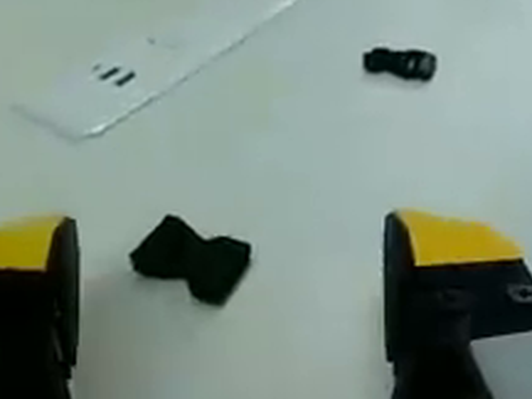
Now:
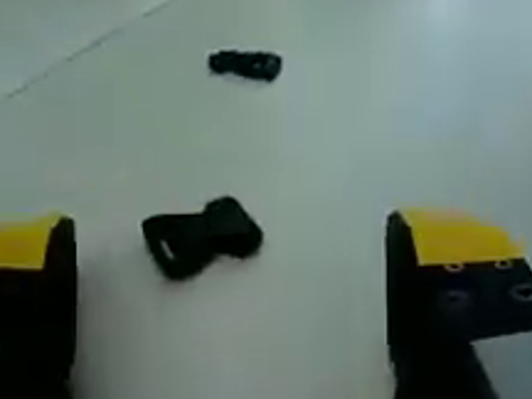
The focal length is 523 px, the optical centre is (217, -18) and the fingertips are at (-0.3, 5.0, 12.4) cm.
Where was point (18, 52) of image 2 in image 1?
[160, 50]
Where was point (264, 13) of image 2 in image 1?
[407, 4]
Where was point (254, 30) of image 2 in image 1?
[401, 24]
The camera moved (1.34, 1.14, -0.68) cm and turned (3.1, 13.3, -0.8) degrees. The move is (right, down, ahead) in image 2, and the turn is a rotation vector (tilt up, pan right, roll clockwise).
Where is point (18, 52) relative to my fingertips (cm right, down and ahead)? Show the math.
In image 1: (160, 50)
Lens distortion: too large to triangulate
Depth: about 25.6 cm
Right of the camera: about -10.3 cm
Down from the camera: about 3.7 cm
Offset = (right, down, depth) - fingertips = (-10.3, 3.7, 25.6) - (-0.3, 5.0, 12.4) = (-10.0, -1.3, 13.2) cm
Between the fingers? no
